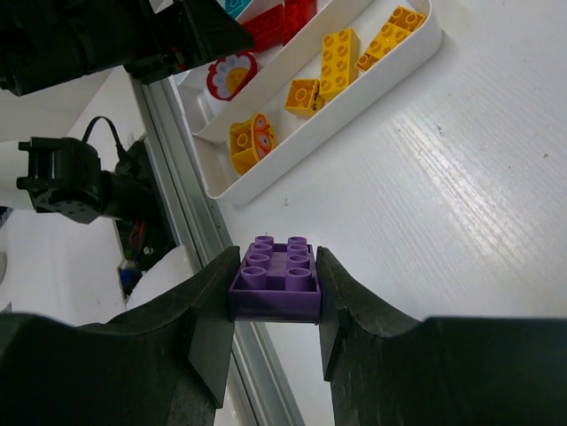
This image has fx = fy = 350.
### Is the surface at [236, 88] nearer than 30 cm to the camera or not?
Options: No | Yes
No

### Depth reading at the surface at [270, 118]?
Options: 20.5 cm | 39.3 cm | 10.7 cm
39.3 cm

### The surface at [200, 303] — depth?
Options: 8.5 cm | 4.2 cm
8.5 cm

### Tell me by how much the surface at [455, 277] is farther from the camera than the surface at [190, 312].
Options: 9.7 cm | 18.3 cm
18.3 cm

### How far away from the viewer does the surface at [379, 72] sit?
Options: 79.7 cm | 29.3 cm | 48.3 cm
29.3 cm

